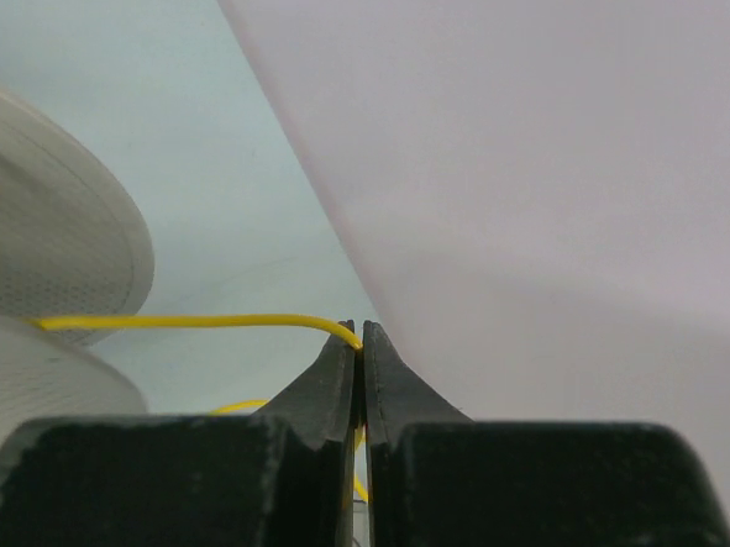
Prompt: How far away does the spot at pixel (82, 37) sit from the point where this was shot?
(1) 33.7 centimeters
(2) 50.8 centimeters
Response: 2

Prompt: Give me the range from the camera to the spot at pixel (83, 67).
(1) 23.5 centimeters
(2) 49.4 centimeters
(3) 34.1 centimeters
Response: 2

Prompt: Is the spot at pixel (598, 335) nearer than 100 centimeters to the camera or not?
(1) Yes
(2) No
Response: 1

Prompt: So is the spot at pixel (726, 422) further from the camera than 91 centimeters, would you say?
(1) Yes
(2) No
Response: 2

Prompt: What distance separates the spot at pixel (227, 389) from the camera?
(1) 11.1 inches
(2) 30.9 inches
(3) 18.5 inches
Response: 3

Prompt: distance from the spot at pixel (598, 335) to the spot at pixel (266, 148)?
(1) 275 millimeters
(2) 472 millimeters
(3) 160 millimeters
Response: 2

